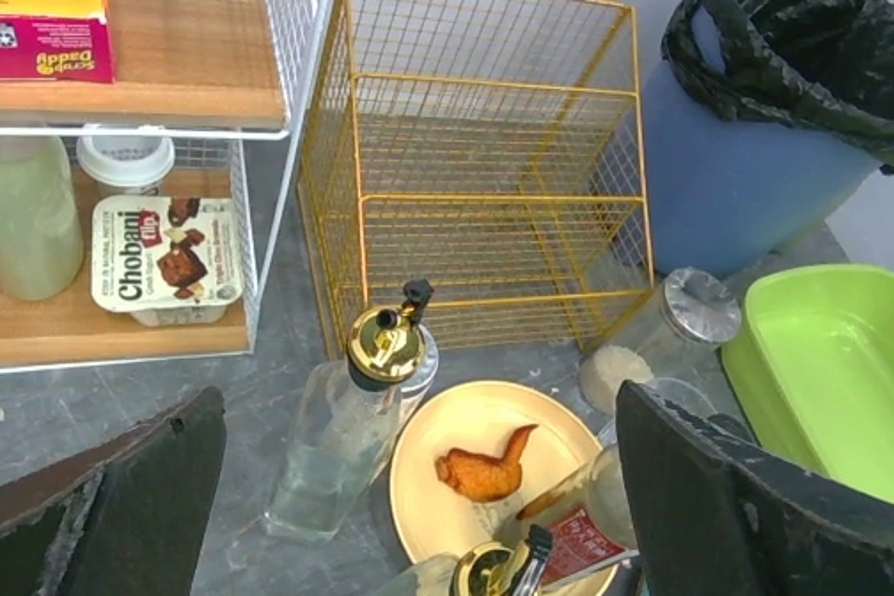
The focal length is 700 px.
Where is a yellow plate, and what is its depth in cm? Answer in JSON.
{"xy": [474, 415], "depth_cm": 59.7}
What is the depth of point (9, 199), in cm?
44.7
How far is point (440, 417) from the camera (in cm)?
57.9
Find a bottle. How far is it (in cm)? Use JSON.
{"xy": [343, 431], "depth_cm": 35.5}
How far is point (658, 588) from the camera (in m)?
0.121
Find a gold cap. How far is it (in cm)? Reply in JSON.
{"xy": [387, 343], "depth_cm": 30.4}
